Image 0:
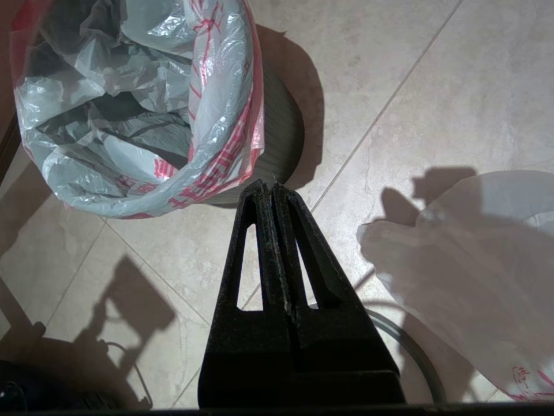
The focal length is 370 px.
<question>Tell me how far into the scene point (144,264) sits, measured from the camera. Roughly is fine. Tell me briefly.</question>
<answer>That's 0.63 metres.</answer>
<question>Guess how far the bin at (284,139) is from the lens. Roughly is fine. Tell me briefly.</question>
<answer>Roughly 0.49 metres from the viewpoint.</answer>
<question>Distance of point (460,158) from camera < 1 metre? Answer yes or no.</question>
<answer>Yes.</answer>
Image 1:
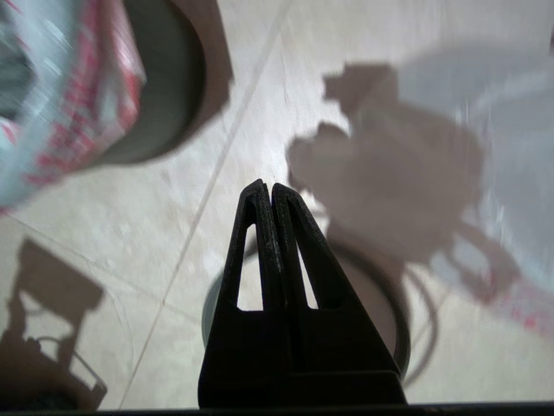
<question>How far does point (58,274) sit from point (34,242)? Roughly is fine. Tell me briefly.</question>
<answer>0.06 metres or so.</answer>
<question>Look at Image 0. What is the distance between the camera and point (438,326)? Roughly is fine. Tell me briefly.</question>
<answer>Around 0.36 metres.</answer>
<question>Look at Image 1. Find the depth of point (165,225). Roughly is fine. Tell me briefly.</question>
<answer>Estimated at 0.48 metres.</answer>
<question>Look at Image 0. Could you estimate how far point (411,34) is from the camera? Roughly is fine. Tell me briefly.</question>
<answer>Roughly 0.51 metres.</answer>
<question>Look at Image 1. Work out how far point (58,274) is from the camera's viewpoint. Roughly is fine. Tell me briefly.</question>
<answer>Close to 0.53 metres.</answer>
